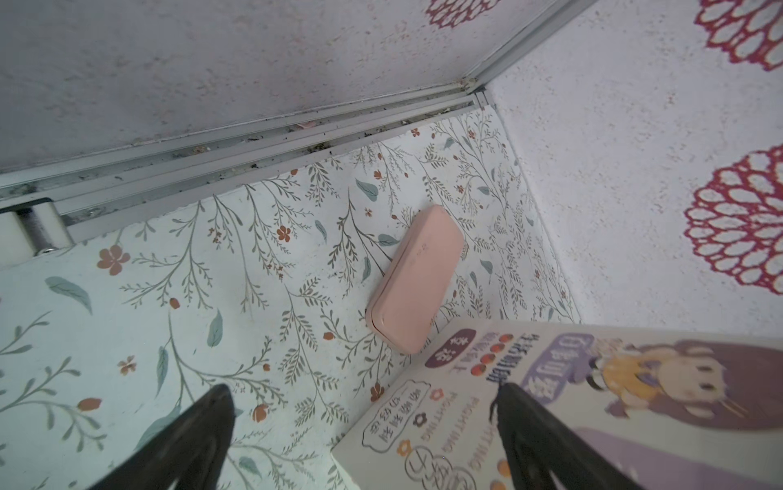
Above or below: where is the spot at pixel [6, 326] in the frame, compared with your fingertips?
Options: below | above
above
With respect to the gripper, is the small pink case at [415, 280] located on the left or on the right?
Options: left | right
right
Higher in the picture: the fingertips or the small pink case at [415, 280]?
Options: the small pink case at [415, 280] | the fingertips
the small pink case at [415, 280]
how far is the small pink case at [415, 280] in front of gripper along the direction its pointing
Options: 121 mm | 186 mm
186 mm
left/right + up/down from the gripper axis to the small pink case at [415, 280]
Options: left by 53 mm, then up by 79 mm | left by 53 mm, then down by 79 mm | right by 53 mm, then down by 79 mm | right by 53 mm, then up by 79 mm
right by 53 mm, then down by 79 mm
